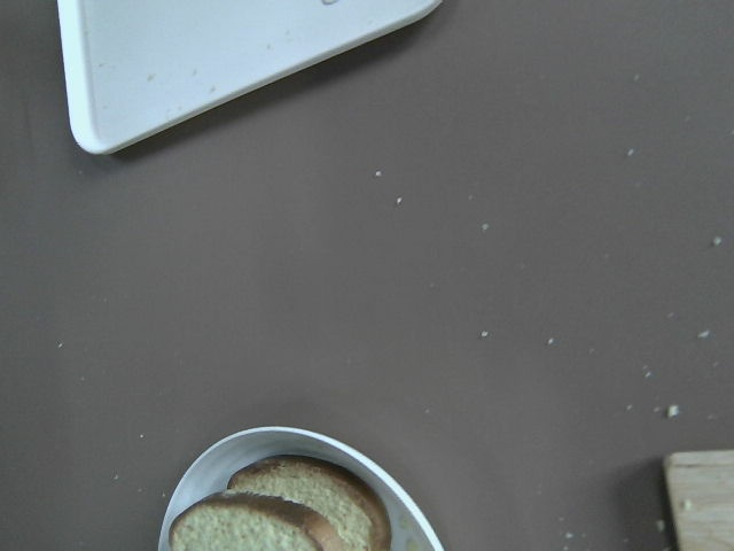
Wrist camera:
Input: Of pixel x=528, y=49 and pixel x=115, y=117, which has the smaller depth?
Output: pixel x=528, y=49
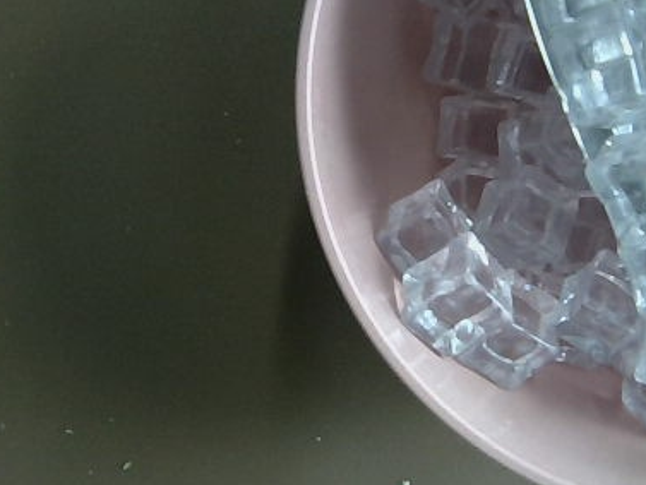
Input: Of pixel x=602, y=398 and pixel x=113, y=302, which has the smaller depth?
Output: pixel x=602, y=398
